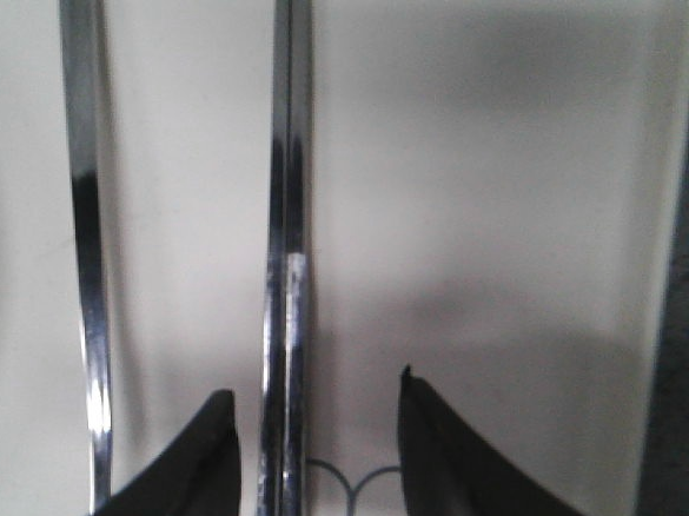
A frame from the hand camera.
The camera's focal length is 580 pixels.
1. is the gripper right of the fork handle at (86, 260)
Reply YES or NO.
YES.
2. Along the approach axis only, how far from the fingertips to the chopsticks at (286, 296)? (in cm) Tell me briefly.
Something like 3 cm.
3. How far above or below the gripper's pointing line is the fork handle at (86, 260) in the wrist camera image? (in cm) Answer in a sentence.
I'd say 2 cm up.
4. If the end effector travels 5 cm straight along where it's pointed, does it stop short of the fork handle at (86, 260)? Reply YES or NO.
NO.
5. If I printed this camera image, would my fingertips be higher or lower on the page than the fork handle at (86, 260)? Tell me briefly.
In the camera image, the fingertips appear lower than the fork handle at (86, 260).
